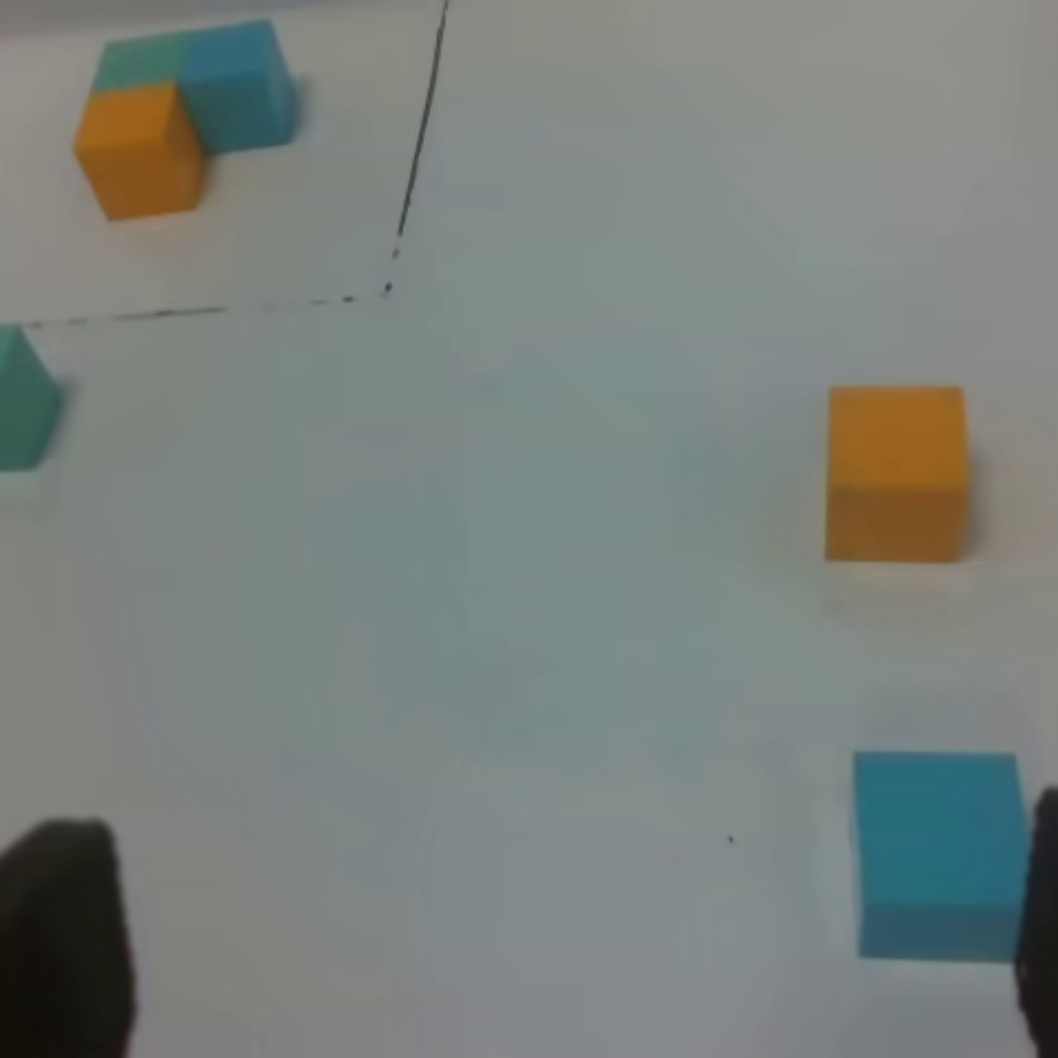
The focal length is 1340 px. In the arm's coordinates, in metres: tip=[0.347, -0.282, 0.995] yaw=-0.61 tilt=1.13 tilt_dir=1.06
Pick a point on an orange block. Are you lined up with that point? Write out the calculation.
Orange block: at (898, 446)
Spot straight below the gripper: below the image
Gap right in the image: about 0.081 m
Gap up in the image: about 0.212 m
Image right, in the arm's axes = (cos(yaw), sin(yaw)) = (cos(-0.61), sin(-0.61)) = (0.820, -0.573)
Image up, in the arm's axes = (-sin(yaw), cos(yaw)) = (0.573, 0.820)
Move = gap right * image right + gap up * image up = 0.081 * (0.820, -0.573) + 0.212 * (0.573, 0.820) = (0.188, 0.127) m
Goal = tip + move = (0.347, -0.282) + (0.188, 0.127) = (0.535, -0.155) m
Length of the move = sqrt(0.188^2 + 0.127^2) = 0.227 m
Lined up (within 0.02 m)? 0.227 >= 0.02, so no
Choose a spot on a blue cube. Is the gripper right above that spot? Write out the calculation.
Blue cube: at (942, 816)
Spot straight below the gripper: below the image
Gap right in the image: about 0.070 m
Gap up in the image: about 0.103 m
Image right, in the arm's axes = (cos(yaw), sin(yaw)) = (cos(-0.61), sin(-0.61)) = (0.820, -0.573)
Image up, in the arm's axes = (-sin(yaw), cos(yaw)) = (0.573, 0.820)
Move = gap right * image right + gap up * image up = 0.070 * (0.820, -0.573) + 0.103 * (0.573, 0.820) = (0.116, 0.044) m
Goal = tip + move = (0.347, -0.282) + (0.116, 0.044) = (0.463, -0.238) m
Length of the move = sqrt(0.116^2 + 0.044^2) = 0.124 m
Lined up (within 0.02 m)? 0.124 >= 0.02, so no
